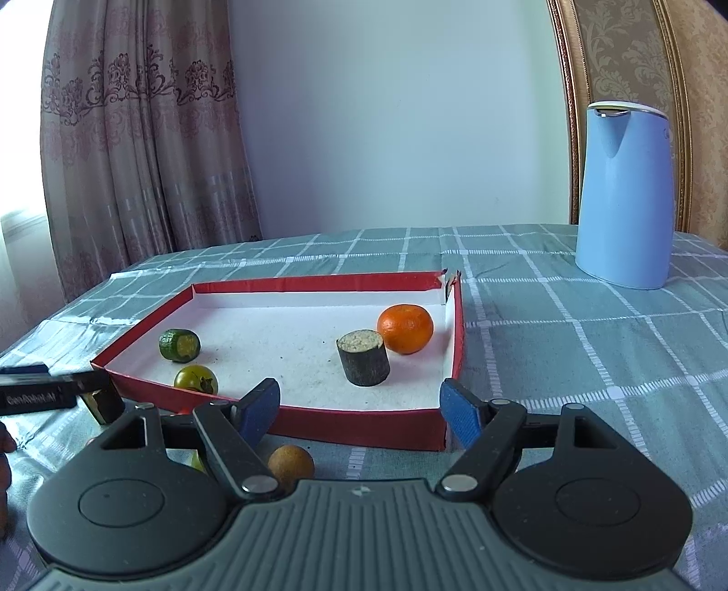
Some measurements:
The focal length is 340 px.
From the camera's view, to reach the orange @ [405, 327], which way must the light blue jug @ [628, 189] travel horizontally?
=> Left
I need to know whether the orange @ [405, 327] is narrow enough for fingers that open to 8 cm. Is it? (Y/N)
=> Y
Given the light blue jug @ [628, 189], is the orange @ [405, 327] down or up from it in the picture?
=> Down
